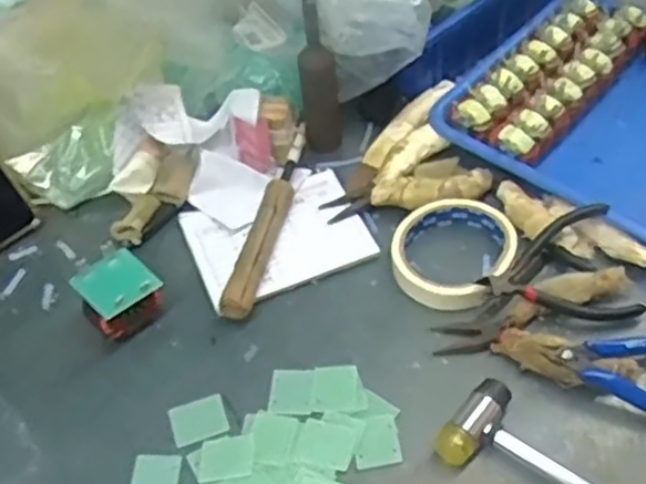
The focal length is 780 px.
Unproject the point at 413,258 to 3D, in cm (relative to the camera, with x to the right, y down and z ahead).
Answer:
(7.1, 1.3, 60.7)

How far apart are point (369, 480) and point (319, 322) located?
12.7 cm

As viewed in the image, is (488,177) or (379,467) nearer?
(379,467)

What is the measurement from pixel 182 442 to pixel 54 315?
0.153 metres

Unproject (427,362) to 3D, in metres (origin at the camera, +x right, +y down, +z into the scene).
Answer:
(0.073, 0.085, 0.541)

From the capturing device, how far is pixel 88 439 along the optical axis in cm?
53.0

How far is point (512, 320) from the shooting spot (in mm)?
541

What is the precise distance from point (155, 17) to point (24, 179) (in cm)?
16.7

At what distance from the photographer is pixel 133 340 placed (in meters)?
0.581

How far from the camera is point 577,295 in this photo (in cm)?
54.9

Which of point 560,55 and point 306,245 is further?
point 560,55

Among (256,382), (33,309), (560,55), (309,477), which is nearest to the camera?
(309,477)

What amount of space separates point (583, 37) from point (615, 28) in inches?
1.40

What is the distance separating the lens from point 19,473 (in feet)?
1.708

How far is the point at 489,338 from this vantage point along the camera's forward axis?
53.9 cm

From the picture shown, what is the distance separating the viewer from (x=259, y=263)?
0.582 meters

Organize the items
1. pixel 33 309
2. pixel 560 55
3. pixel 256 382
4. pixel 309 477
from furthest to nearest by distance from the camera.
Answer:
pixel 560 55 → pixel 33 309 → pixel 256 382 → pixel 309 477

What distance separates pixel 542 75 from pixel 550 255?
0.165 m

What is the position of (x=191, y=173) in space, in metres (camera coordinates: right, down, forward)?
(-0.106, -0.055, 0.653)

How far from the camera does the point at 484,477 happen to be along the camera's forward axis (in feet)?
1.585

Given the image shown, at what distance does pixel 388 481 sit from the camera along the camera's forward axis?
1.597ft

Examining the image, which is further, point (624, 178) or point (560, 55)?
point (560, 55)

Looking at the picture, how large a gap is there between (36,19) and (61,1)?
27mm
